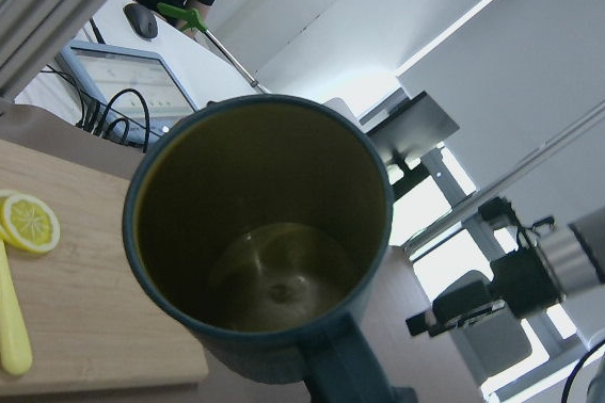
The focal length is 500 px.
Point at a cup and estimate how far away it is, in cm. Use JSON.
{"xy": [257, 208], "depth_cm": 19.7}
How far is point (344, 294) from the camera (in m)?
0.19
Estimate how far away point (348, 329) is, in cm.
12.2
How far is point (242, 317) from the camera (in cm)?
19.1
